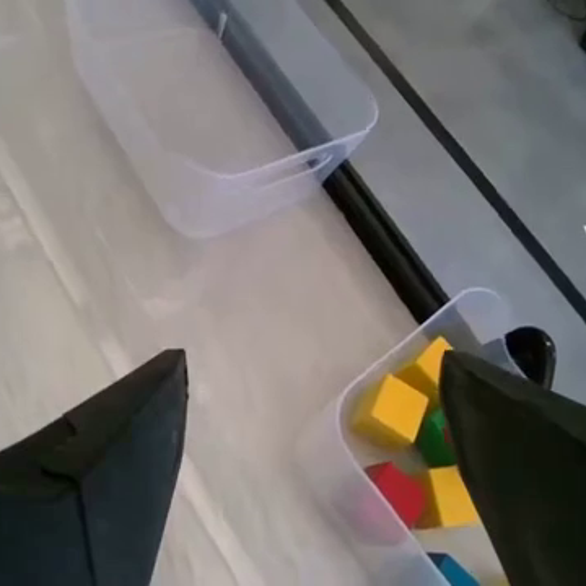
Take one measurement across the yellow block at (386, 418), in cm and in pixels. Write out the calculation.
Physical size ≈ 3.8 cm
Endpoints: (375, 441), (405, 383)
Apparent size = √((405 − 375)² + (441 − 383)²) = 65 px
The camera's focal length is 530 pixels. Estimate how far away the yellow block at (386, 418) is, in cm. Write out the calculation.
Distance = focal length × physical size ÷ apparent size = 530 × 3.8 ÷ 65 = 31.0 cm
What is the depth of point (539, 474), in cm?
7.4
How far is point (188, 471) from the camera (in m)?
0.287
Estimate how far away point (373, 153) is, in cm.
162.8
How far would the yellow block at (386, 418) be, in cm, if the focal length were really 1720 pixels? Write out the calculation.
Distance = focal length × physical size ÷ apparent size = 1720 × 3.8 ÷ 65 = 100.6 cm
